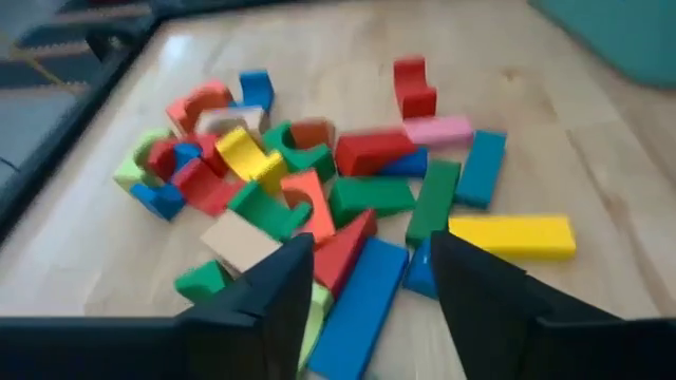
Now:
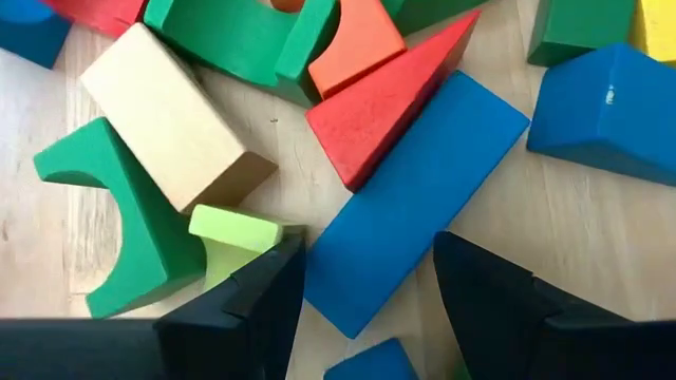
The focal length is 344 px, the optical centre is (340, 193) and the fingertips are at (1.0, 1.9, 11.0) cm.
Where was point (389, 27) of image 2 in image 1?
[330, 222]
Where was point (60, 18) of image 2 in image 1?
[183, 200]
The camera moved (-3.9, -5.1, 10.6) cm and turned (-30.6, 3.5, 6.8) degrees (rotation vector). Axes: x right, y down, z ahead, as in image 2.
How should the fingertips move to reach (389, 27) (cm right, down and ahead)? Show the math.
Match in image 1: (330, 222)
Lens distortion: small
Corrected for the turn = (330, 222) rotated by (30.6, -3.5, -6.8) degrees = (298, 30)
Shift in x = 298 - 389 = -91 px
Pixels from centre = 298 - 340 = -42 px
Depth = (focal length × move right - pixels from centre × move ahead) / shift = (344 × (-3.9) - (-42) × 10.6) / (-91) = (-1341.6 - (-445.2)) / (-91) = -896.4 / (-91) = 9.9 cm
Right of the camera = (x - centre x) × depth / focal length = (389 - 340) × 9.9 / 344 = 1.4 cm
Down from the camera = (y - centre y) × depth / focal length = (27 - 193) × 9.9 / 344 = -4.8 cm
From the fingertips = (right, down, depth) - fingertips = (1.4, -4.8, 9.9) - (1.0, 1.9, 11.0) = (0.4, -6.7, -1.1) cm
If I closed now, would that point be between the fingertips? no
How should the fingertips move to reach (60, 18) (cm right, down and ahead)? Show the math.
Match in image 1: (183, 200)
Lens distortion: small
Corrected for the turn = (183, 200) rotated by (30.6, -3.5, -6.8) degrees = (124, 21)
Shift in x = 124 - 60 = 64 px
Pixels from centre = 124 - 340 = -216 px
Depth = (focal length × move right - pixels from centre × move ahead) / shift = (344 × (-3.9) - (-216) × 10.6) / 64 = (-1341.6 - (-2289.6)) / 64 = 948 / 64 = 14.8 cm
Right of the camera ≈ -12.2 cm
Down from the camera ≈ -7.7 cm
From the fingertips = (right, down, depth) - fingertips = (-12.2, -7.7, 14.8) - (1.0, 1.9, 11.0) = (-13.2, -9.6, 3.8) cm
If I closed now, would that point be between the fingertips? no
